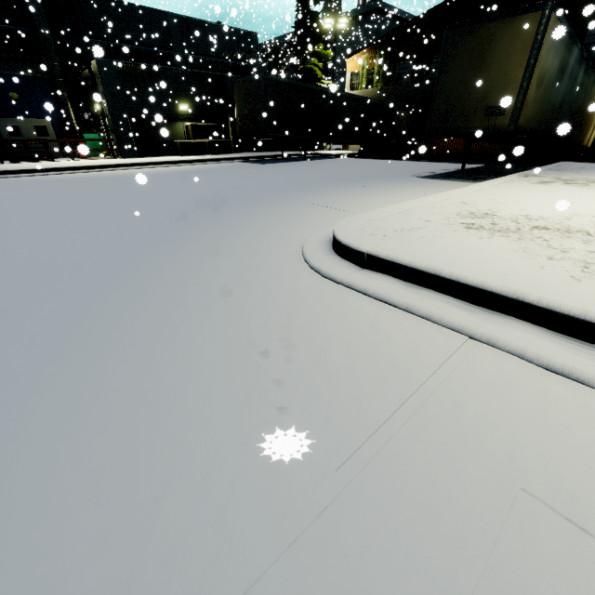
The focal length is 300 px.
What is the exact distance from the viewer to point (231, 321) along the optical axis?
8.20ft

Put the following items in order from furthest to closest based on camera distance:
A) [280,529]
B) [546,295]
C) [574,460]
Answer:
[546,295]
[574,460]
[280,529]

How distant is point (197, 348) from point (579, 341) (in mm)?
2696

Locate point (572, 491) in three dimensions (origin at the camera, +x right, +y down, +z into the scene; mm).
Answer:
(1179, 832, 1276)

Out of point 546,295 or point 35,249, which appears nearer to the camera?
point 546,295

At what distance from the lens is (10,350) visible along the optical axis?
218cm

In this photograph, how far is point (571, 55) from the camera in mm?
9492

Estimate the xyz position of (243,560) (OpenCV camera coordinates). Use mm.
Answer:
(-199, 960, 1088)

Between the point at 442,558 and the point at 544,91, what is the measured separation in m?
12.7

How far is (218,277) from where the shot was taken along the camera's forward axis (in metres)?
3.29

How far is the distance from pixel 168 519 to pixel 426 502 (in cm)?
106

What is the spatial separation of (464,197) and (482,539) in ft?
19.9

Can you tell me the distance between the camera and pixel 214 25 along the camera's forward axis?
1042 inches

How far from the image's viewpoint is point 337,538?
3.77 feet

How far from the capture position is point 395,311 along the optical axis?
2600mm

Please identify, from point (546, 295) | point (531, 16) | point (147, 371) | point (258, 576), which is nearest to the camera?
point (258, 576)

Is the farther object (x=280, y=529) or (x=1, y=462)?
(x=1, y=462)

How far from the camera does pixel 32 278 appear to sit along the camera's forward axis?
3.33m

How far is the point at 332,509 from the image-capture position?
1239 mm

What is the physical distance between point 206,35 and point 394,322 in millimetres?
34593

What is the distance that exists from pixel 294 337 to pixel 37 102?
29.6m

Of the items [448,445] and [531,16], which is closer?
[448,445]

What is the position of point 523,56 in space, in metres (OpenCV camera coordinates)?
(5.96, -6.35, 7.84)
